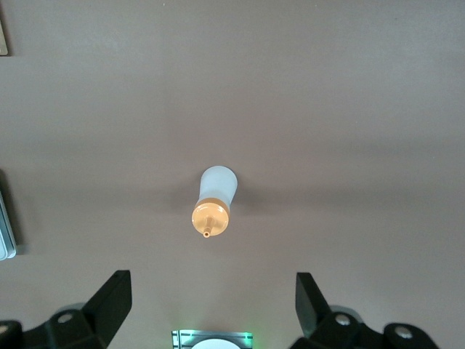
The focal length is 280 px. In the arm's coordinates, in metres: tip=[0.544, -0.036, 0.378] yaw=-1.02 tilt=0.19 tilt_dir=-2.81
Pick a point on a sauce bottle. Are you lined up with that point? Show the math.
Sauce bottle: at (215, 200)
Spot straight below the gripper: (234, 148)
Offset right in the picture ~ -0.024 m
Offset up in the picture ~ -0.049 m
Picture right, in the arm's axes = (cos(yaw), sin(yaw)) = (cos(-1.02), sin(-1.02)) = (0.523, -0.852)
Picture up, in the arm's axes = (-sin(yaw), cos(yaw)) = (0.852, 0.523)
Move = offset right * picture right + offset up * picture up = -0.024 * (0.523, -0.852) + (-0.049) * (0.852, 0.523) = (-0.054, -0.005) m
Goal = tip + move = (0.544, -0.036) + (-0.054, -0.005) = (0.490, -0.041) m
Distance to move = sqrt((-0.054)**2 + (-0.005)**2) = 0.054 m
Lined up (within 0.02 m)? 0.054 >= 0.02, so no
